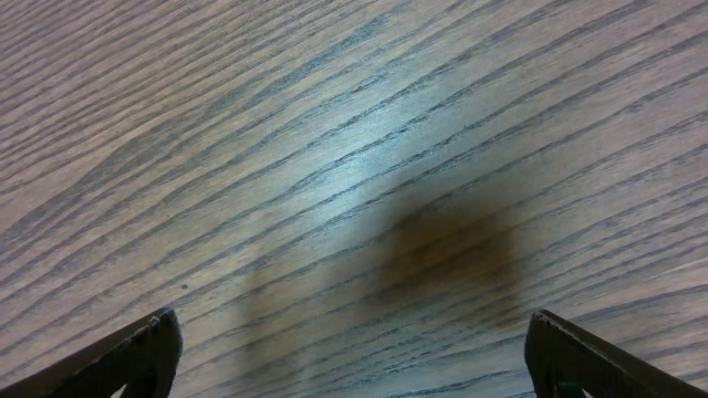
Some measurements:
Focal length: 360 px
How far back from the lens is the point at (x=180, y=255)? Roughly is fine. 14 centimeters
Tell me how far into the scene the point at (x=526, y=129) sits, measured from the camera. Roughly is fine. 12 centimeters
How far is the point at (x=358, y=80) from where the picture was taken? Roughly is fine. 13 centimeters
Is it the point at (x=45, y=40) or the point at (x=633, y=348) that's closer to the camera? the point at (x=633, y=348)
